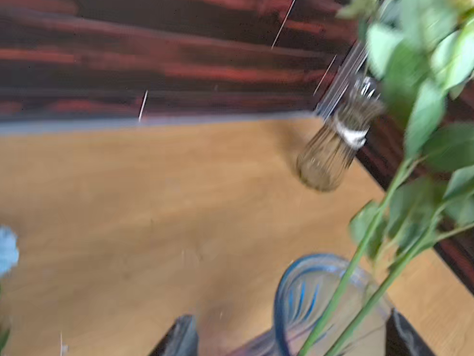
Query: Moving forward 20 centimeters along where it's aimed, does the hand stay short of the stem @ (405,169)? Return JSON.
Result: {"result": false}
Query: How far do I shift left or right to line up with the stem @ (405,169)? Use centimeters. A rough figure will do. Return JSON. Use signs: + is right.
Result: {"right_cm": 9}
